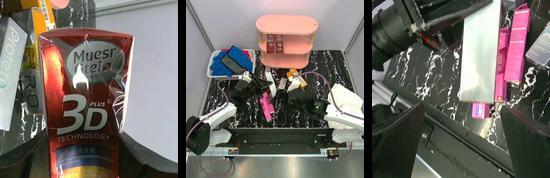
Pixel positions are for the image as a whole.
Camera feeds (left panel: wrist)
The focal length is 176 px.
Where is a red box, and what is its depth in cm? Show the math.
Position in the image: (85, 103)
Edges: (46, 121), (124, 121)
Span in the image = 124 - 46 = 78 px
Actual span ≈ 4.8 cm
Depth = focal length * actual span / span in the image = 176 * 4.8 / 78 = 10.8 cm
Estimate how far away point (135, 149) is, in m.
0.096
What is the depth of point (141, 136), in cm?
77.6
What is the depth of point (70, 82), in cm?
9.9
